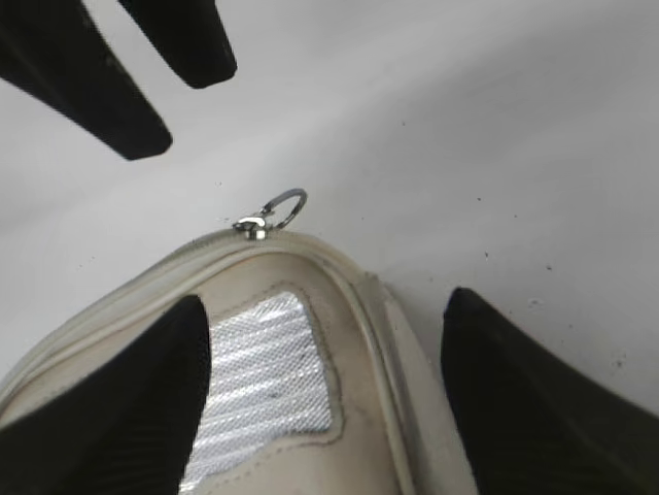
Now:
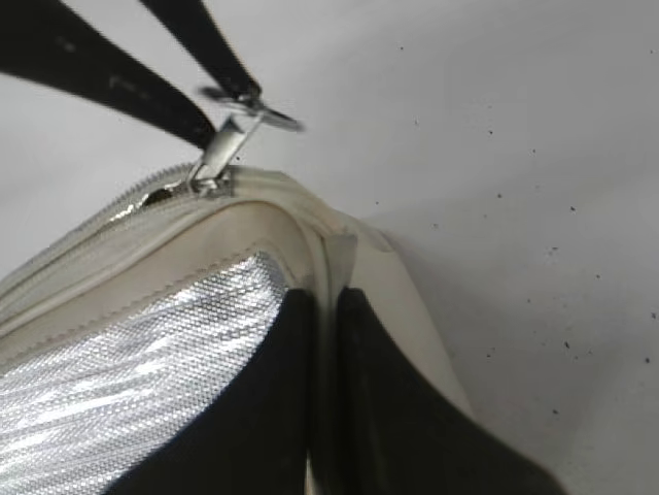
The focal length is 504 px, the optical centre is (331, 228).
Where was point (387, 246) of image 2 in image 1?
[393, 292]
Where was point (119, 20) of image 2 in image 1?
[155, 90]
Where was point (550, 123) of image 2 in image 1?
[531, 188]
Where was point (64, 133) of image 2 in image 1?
[99, 187]
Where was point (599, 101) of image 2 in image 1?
[571, 171]
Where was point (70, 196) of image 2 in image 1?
[102, 244]
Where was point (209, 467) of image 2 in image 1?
on the gripper
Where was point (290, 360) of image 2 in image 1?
on the gripper
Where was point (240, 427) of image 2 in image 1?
on the gripper
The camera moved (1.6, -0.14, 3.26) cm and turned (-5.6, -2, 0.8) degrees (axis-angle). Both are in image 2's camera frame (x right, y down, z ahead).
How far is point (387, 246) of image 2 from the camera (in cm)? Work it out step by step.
In image 1: (393, 292)
Lens distortion: small
Without the rotation = (393, 292) rotated by (5.6, 2, -0.8) degrees = (411, 242)
Shift in x = 411 - 387 = 24 px
Pixels from centre = 411 - 331 = 80 px
Depth = (focal length × move right - pixels from centre × move ahead) / shift = (504 × 1.6 - 80 × 3.26) / 24 = (806.4 - 260.8) / 24 = 545.6 / 24 = 22.7 cm
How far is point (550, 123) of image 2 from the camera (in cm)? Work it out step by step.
In image 1: (531, 188)
Lens distortion: small
Without the rotation = (531, 188) rotated by (5.6, 2, -0.8) degrees = (554, 134)
Shift in y = 134 - 123 = 11 px
Pixels from centre = 134 - 228 = -94 px
Depth = (focal length × move down - pixels from centre × move ahead) / shift = (504 × (-0.14) - (-94) × 3.26) / 11 = (-70.56 - (-306.44)) / 11 = 235.88 / 11 = 21.4 cm
